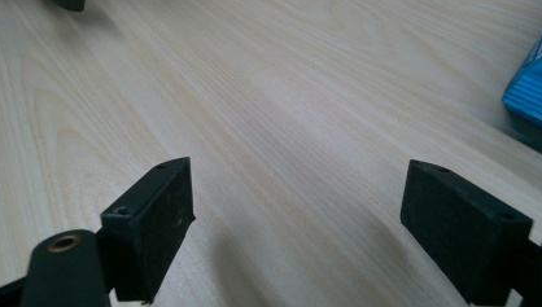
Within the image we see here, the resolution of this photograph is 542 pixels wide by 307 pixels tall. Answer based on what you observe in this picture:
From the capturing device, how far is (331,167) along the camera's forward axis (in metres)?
0.122

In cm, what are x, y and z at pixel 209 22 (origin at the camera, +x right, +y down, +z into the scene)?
(-4.1, -8.7, 18.6)

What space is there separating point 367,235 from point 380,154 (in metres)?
0.036

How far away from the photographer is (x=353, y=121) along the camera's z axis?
5.26 inches

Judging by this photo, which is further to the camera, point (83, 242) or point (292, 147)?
point (292, 147)

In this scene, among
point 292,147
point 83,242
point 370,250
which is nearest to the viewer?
point 83,242

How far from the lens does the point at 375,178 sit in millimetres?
118

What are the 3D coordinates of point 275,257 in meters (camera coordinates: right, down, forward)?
(0.002, 0.039, 0.106)

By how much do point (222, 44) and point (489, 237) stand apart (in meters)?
0.160

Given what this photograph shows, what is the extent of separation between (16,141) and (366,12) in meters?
0.212

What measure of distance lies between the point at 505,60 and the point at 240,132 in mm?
140

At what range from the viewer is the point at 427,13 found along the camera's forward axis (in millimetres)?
168

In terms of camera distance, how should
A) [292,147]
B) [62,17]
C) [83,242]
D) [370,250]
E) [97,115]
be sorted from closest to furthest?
[83,242]
[370,250]
[292,147]
[97,115]
[62,17]

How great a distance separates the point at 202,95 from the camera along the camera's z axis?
15.2 centimetres

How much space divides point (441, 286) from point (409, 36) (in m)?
0.131

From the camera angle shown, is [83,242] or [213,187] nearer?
[83,242]

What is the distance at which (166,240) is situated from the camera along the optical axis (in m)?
0.075

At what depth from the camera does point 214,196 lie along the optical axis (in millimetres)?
121

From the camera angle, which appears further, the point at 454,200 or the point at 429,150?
the point at 429,150

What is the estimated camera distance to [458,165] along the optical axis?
4.63 inches

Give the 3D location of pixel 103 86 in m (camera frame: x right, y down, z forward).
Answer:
(-0.098, -0.039, 0.162)

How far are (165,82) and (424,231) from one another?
0.476 feet

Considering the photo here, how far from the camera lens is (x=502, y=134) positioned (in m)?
0.123
